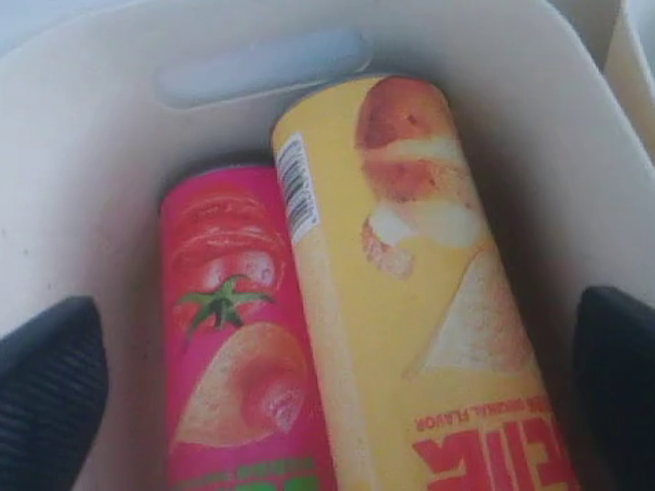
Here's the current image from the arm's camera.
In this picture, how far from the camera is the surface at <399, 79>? Estimated at 231 mm.
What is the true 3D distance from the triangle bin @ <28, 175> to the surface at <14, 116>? It's about 19 mm.
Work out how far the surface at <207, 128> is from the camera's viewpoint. Maybe 275 mm.
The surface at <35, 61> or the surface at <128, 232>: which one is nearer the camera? The nearer one is the surface at <35, 61>.
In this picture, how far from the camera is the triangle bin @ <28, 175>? It's 218 mm away.
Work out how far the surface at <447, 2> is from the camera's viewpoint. Estimated at 203 mm.
